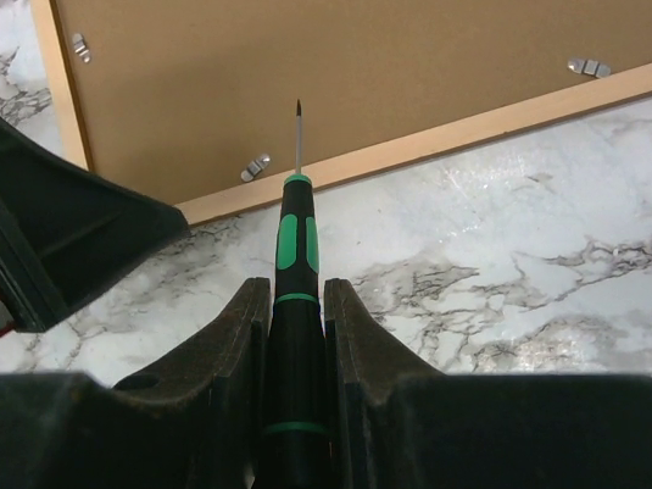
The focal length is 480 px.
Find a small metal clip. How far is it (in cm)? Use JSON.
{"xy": [595, 68], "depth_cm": 26.6}
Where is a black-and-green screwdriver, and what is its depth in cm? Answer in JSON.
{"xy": [295, 449], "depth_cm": 9.4}
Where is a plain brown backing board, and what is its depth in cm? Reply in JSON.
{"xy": [400, 34], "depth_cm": 28.9}
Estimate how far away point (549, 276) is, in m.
0.283
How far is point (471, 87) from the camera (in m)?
0.280
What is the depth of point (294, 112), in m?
0.300
